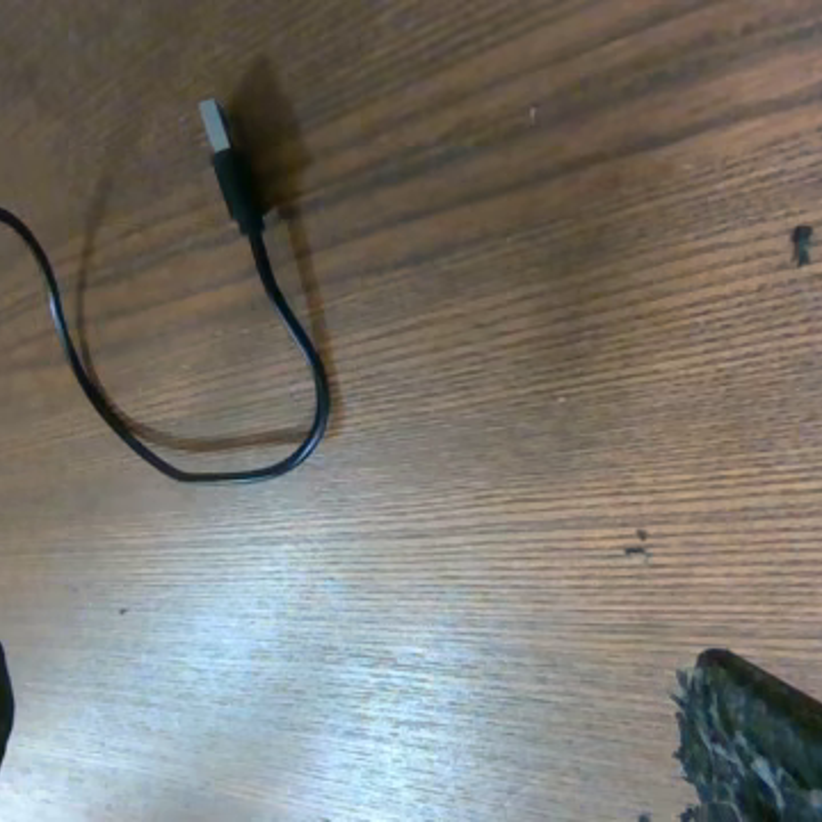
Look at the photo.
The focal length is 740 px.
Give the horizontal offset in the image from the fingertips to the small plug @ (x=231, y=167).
Left: 3.2 centimeters
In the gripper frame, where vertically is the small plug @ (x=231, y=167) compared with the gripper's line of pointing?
Up: 4.9 centimeters
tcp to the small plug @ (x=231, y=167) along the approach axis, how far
12.3 centimeters
